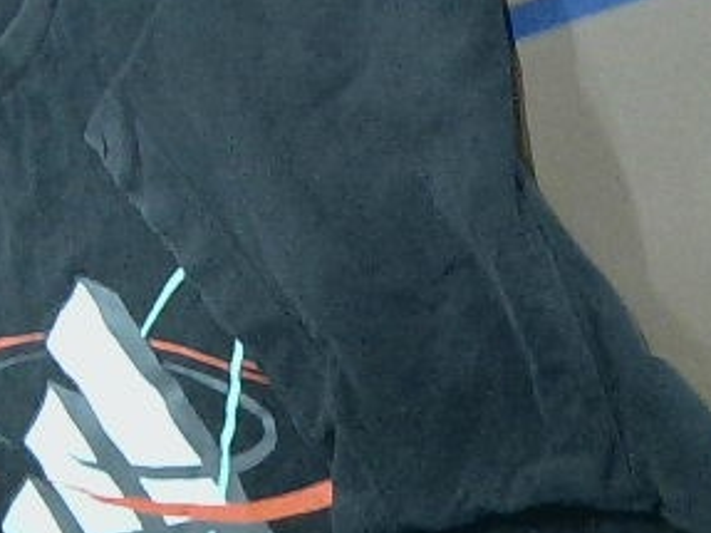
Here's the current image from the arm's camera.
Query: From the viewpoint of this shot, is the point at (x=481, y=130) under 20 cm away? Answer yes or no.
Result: no
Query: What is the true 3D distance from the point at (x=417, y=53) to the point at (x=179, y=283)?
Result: roughly 13.6 cm
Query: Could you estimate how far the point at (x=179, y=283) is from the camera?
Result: roughly 41.9 cm
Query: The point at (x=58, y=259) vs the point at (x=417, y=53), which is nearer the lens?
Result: the point at (x=417, y=53)
